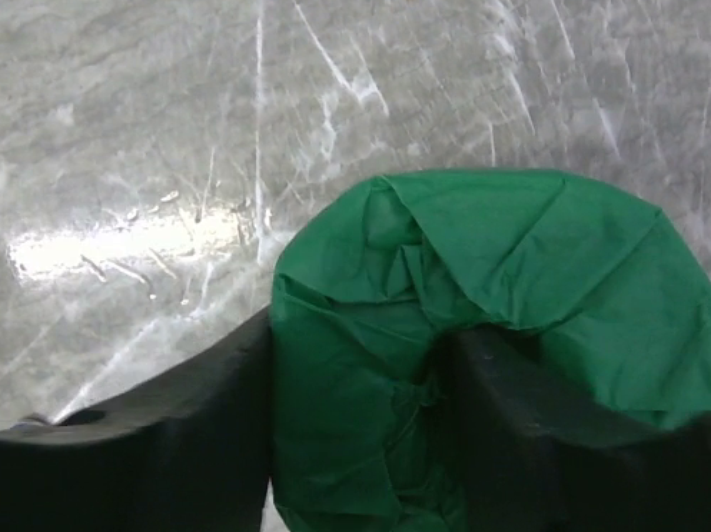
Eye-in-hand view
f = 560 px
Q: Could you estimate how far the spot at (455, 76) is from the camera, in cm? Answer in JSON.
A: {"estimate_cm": 21.8}
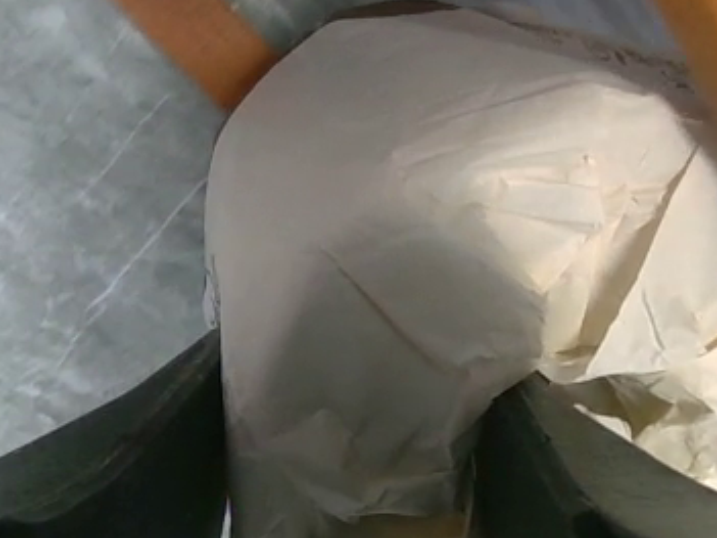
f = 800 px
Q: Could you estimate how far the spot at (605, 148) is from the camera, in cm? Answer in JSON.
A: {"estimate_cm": 11.0}
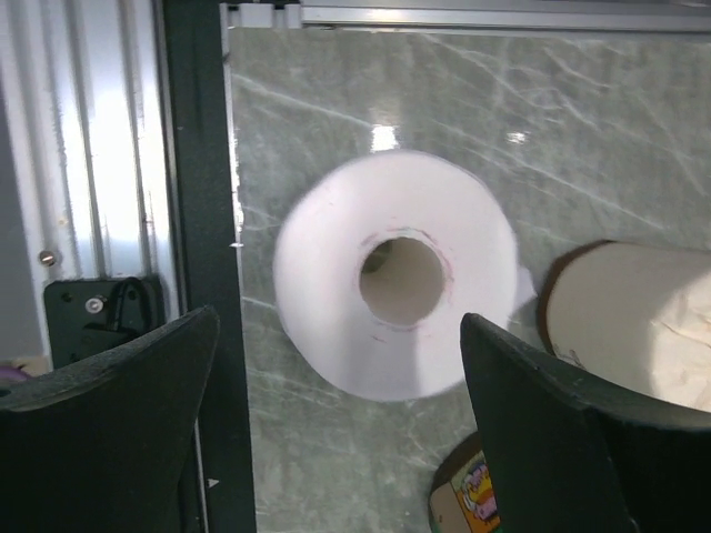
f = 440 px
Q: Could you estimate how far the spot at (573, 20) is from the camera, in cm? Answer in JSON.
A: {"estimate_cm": 29.7}
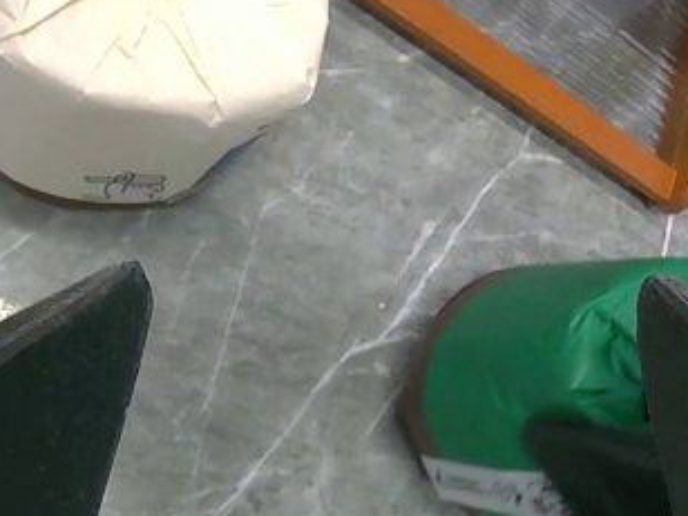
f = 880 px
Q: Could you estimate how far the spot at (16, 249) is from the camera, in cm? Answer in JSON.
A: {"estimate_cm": 34.4}
